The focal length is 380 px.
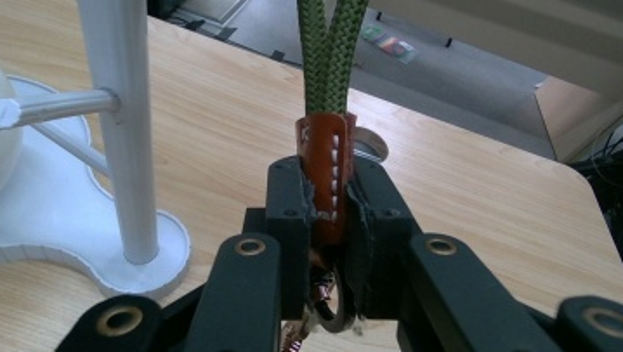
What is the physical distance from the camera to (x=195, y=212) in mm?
267

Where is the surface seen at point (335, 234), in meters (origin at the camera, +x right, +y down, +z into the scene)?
(0.006, 0.014, 0.090)

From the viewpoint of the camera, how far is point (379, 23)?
205.4 centimetres

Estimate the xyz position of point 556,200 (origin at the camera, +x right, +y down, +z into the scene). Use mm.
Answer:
(241, 24, 383)

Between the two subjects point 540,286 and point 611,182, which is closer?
point 540,286

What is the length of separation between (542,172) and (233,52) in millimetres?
353

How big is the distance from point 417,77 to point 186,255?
1.736m

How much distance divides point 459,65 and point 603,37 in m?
0.780

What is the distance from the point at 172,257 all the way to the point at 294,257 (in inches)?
6.86

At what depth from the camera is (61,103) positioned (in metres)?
0.098

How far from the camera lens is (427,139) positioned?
15.49 inches

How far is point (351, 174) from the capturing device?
9.5 cm

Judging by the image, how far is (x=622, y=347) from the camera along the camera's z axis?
0.052 m

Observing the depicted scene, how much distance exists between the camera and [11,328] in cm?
19.2

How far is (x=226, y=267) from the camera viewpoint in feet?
0.215

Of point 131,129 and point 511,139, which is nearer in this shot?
point 131,129

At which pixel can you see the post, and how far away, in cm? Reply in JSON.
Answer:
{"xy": [124, 111], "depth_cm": 13.5}

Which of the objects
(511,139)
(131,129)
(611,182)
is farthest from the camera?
(511,139)
